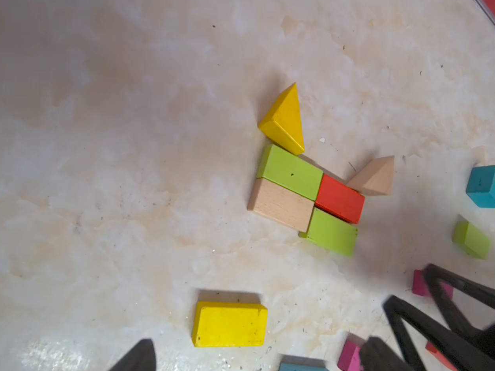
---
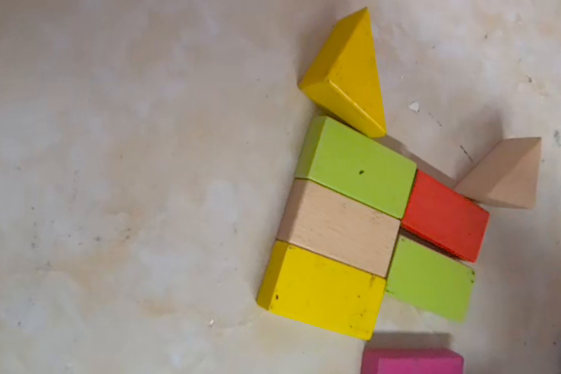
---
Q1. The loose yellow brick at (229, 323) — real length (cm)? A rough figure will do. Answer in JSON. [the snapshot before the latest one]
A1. {"value_cm": 6}

